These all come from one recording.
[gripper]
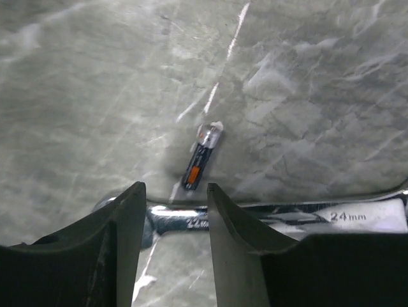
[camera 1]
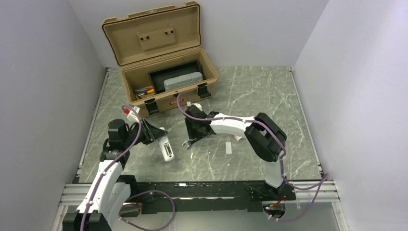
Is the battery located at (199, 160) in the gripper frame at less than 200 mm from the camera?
yes

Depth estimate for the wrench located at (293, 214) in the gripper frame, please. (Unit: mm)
159 mm

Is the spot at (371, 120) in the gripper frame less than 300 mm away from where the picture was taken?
yes

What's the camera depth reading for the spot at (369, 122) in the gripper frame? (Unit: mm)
140 mm

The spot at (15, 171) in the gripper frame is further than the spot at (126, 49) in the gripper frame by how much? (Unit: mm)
40 mm

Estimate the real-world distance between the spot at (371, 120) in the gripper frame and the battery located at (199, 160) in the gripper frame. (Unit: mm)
87 mm

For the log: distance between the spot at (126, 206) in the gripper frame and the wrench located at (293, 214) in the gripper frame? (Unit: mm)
98 mm

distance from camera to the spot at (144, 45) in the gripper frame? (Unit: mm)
144 mm

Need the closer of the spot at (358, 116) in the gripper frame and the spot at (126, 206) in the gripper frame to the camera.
the spot at (126, 206) in the gripper frame

